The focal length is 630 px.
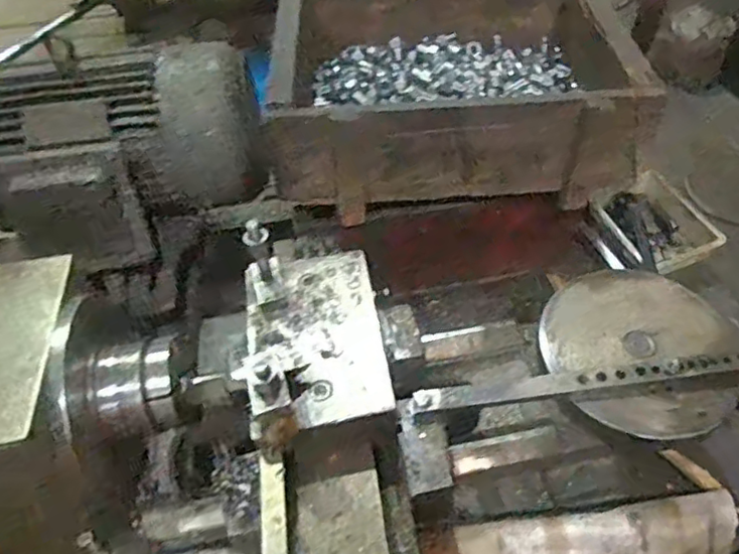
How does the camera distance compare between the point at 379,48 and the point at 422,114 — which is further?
the point at 379,48

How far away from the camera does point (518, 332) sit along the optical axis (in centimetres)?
64.9

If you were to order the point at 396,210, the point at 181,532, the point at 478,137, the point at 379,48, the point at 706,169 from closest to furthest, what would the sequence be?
the point at 181,532 → the point at 478,137 → the point at 396,210 → the point at 379,48 → the point at 706,169

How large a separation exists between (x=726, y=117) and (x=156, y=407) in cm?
215.5

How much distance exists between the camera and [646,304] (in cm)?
61.3

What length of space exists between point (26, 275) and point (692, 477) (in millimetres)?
646

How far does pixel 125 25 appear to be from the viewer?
4.295 ft

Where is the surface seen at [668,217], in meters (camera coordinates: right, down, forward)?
(0.444, -0.089, 0.893)

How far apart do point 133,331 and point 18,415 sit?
31.7 centimetres

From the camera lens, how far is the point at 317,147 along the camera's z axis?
632 millimetres

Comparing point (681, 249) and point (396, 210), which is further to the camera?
point (681, 249)

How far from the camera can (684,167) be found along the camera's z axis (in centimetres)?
213.4

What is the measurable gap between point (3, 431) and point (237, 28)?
1.141m

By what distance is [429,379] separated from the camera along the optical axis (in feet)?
2.117

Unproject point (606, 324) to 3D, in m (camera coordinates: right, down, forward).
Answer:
(0.234, 0.047, 0.604)

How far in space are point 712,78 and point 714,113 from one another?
0.128 meters

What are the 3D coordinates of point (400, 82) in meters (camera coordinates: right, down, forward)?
(0.038, -0.234, 0.744)

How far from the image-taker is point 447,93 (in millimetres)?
721

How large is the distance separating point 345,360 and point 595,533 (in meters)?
0.299

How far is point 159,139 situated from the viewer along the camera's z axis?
70.8 cm

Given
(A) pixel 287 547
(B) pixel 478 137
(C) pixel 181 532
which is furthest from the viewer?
(B) pixel 478 137

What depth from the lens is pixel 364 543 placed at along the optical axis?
0.485 meters

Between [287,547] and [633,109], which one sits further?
[633,109]
